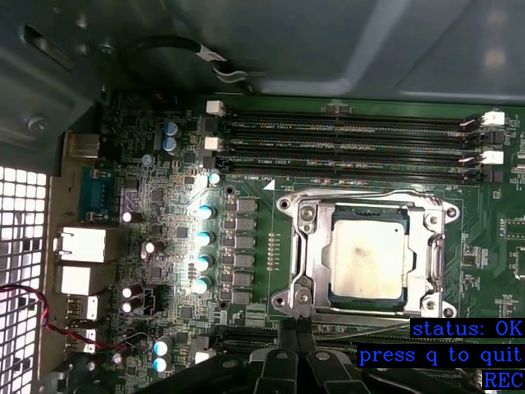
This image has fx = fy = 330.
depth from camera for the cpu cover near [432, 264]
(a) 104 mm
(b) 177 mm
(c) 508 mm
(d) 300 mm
b

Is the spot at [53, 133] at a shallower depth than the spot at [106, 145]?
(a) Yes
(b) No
a

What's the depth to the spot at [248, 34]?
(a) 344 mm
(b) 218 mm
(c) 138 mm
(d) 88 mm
c

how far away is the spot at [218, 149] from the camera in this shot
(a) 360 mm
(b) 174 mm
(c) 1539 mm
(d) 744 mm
b

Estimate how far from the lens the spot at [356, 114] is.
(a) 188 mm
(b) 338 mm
a

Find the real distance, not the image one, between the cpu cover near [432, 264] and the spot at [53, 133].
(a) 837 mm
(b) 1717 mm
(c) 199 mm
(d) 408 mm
c

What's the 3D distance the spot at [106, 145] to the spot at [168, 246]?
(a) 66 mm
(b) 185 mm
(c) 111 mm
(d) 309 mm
a

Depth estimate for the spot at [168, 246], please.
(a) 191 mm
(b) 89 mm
a

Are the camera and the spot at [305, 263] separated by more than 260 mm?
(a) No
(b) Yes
a

